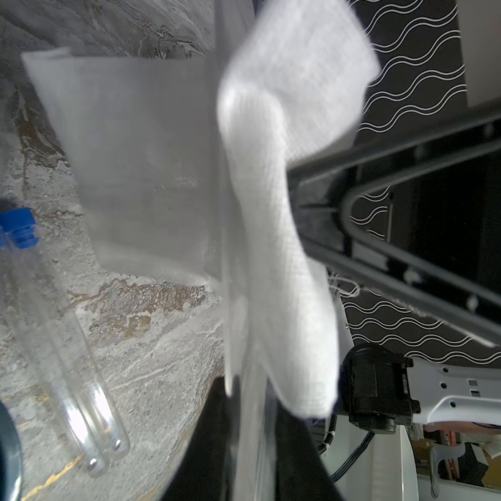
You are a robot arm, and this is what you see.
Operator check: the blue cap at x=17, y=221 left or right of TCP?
left

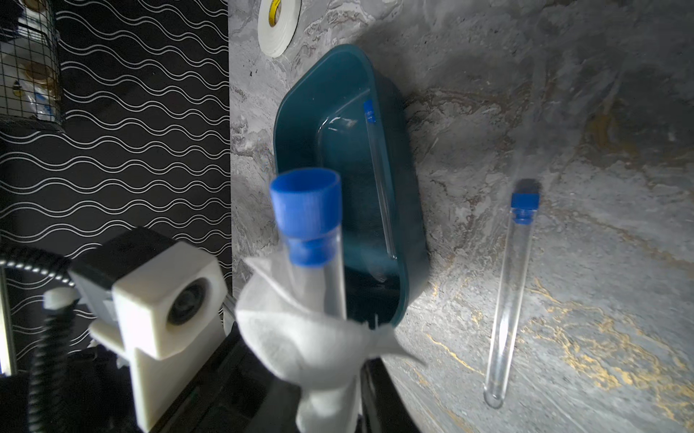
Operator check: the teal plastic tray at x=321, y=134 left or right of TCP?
left

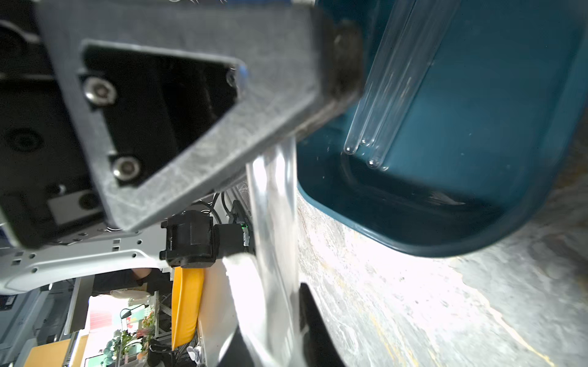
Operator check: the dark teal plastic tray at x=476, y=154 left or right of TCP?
right

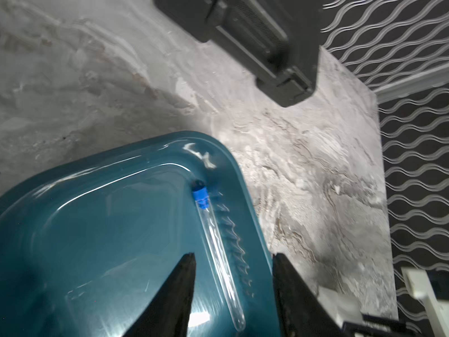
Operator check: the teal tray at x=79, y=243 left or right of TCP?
left

